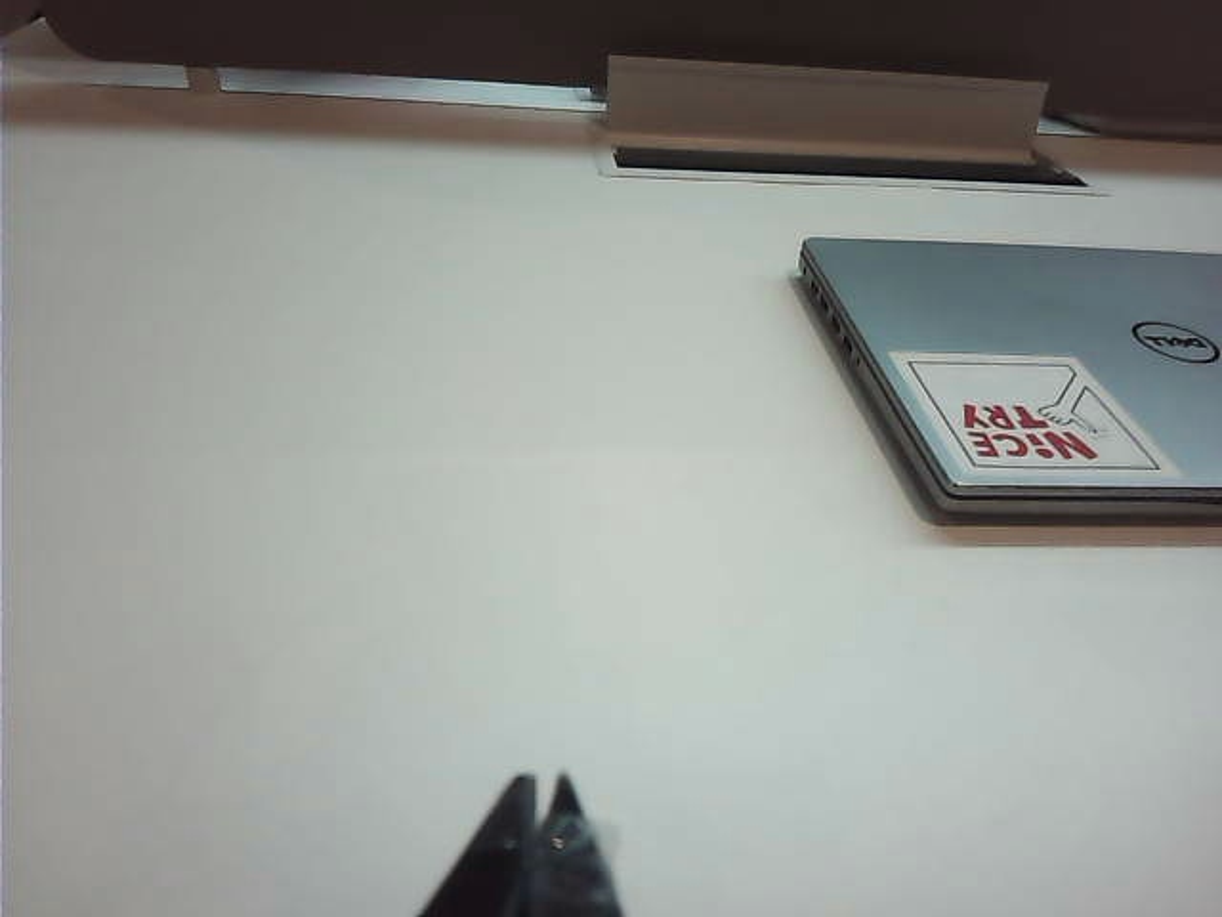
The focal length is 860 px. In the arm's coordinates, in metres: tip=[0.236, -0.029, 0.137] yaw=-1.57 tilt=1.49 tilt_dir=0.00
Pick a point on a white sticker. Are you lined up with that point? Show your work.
White sticker: at (1030, 413)
Where the gripper would land if it went straight down: below the picture
Error right in the picture: about 0.178 m
Error up in the picture: about 0.256 m
Picture right, in the arm's axes = (cos(yaw), sin(yaw)) = (cos(-1.57), sin(-1.57)) = (0.001, -1.000)
Picture up, in the arm's axes = (-sin(yaw), cos(yaw)) = (1.000, 0.001)
Move = error right * picture right + error up * picture up = 0.178 * (0.001, -1.000) + 0.256 * (1.000, 0.001) = (0.256, -0.178) m
New position = tip + move = (0.236, -0.029) + (0.256, -0.178) = (0.492, -0.207) m
Length of the move = sqrt(0.256^2 + (-0.178)^2) = 0.312 m
Lined up (within 0.02 m)? 0.312 >= 0.02, so no
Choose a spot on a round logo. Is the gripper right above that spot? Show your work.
Round logo: at (1175, 342)
Where the gripper would land if it went straight down: below the picture
Error right in the picture: about 0.277 m
Error up in the picture: about 0.331 m
Picture right, in the arm's axes = (cos(yaw), sin(yaw)) = (cos(-1.57), sin(-1.57)) = (0.001, -1.000)
Picture up, in the arm's axes = (-sin(yaw), cos(yaw)) = (1.000, 0.001)
Move = error right * picture right + error up * picture up = 0.277 * (0.001, -1.000) + 0.331 * (1.000, 0.001) = (0.331, -0.277) m
New position = tip + move = (0.236, -0.029) + (0.331, -0.277) = (0.567, -0.306) m
Length of the move = sqrt(0.331^2 + (-0.277)^2) = 0.432 m
Lined up (within 0.02 m)? 0.432 >= 0.02, so no
